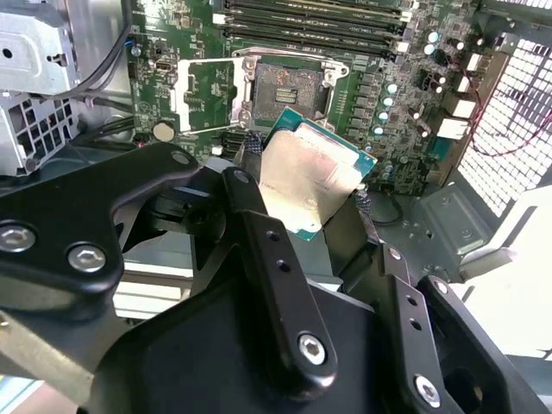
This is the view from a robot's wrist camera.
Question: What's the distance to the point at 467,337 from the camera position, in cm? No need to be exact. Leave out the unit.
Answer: 9

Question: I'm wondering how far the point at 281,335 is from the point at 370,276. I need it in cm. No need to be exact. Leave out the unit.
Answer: 6

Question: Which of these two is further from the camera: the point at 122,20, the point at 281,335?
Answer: point at 122,20

